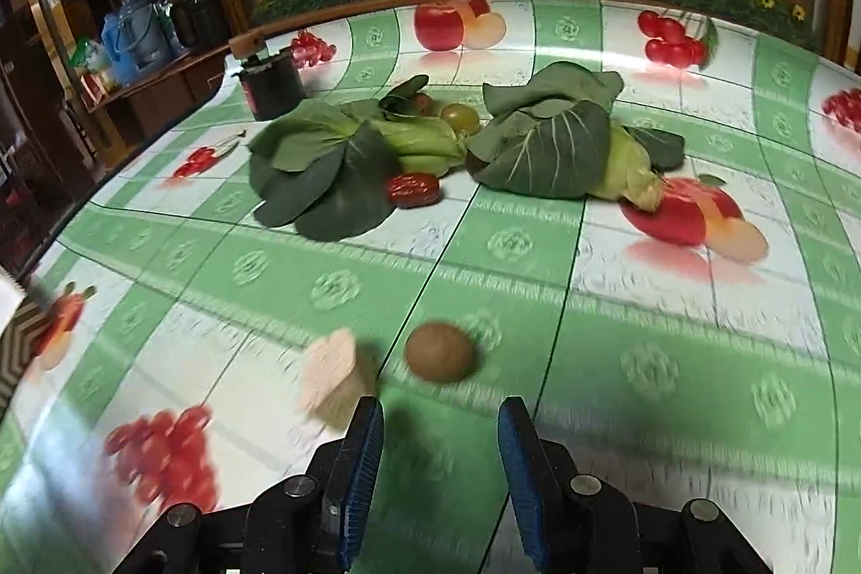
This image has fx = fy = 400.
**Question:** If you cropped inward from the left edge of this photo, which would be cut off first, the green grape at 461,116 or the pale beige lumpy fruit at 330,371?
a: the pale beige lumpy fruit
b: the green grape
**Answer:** a

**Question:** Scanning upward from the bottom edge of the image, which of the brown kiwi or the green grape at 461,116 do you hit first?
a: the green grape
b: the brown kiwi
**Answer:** b

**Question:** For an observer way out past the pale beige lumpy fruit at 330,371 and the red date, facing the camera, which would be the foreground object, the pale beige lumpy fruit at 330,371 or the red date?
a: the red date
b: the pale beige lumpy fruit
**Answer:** a

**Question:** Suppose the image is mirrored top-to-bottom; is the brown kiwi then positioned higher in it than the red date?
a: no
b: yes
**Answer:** b

